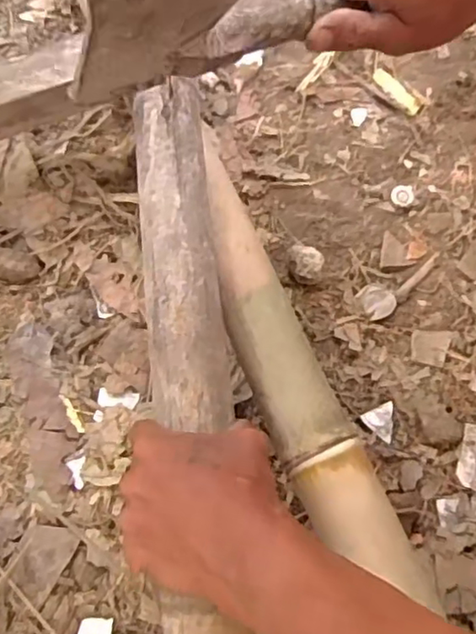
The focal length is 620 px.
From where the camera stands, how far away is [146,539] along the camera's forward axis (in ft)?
1.249

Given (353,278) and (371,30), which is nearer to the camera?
(371,30)

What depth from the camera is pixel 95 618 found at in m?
0.500

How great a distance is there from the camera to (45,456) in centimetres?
53.3

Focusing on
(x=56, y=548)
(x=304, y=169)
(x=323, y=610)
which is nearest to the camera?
(x=323, y=610)

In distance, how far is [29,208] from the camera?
60.4cm

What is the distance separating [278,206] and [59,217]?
0.722 ft

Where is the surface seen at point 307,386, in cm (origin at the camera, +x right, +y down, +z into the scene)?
(5.2, 5.3, 47.0)

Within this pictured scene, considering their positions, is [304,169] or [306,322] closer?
[306,322]

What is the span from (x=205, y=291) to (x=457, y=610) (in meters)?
0.321

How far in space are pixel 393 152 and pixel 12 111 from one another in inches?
15.10

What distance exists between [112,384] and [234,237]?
173 millimetres

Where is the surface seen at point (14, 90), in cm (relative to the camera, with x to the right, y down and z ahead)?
(-19.7, -19.9, 54.6)

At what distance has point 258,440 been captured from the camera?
0.410 m

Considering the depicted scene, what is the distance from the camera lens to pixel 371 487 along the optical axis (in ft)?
1.460

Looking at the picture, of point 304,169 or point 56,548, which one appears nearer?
point 56,548

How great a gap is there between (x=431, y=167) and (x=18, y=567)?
552 millimetres

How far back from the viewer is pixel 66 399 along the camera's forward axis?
558 mm

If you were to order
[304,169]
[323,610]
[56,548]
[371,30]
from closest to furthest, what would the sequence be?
[323,610] → [371,30] → [56,548] → [304,169]

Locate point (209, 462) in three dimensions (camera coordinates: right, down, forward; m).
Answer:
(-0.018, 0.091, 0.384)

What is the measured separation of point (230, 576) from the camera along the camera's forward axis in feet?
1.111

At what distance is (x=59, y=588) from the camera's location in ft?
1.651

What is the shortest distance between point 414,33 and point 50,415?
416 millimetres
